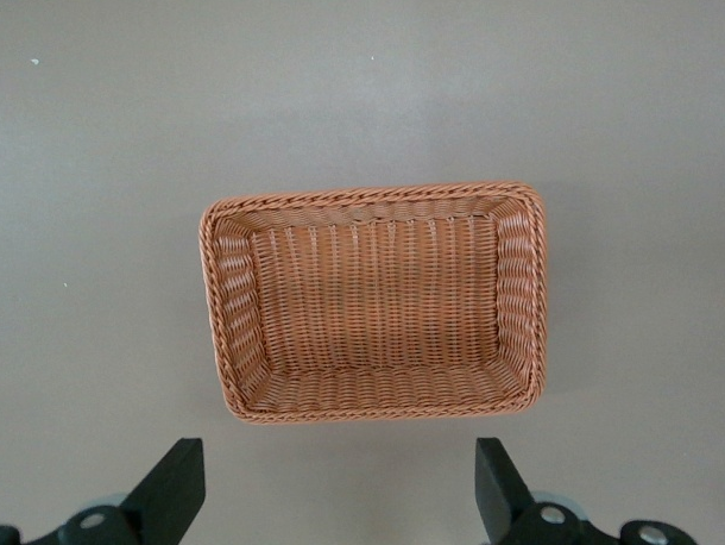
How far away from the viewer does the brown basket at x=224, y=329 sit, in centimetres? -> About 47.6 centimetres
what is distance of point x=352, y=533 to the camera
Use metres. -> About 0.580 metres
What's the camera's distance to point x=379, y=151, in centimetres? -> About 49.6 centimetres
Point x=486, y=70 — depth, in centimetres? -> About 47.6 centimetres
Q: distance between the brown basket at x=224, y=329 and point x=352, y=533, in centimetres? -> About 32.0 centimetres
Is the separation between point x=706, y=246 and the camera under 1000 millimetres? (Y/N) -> Y
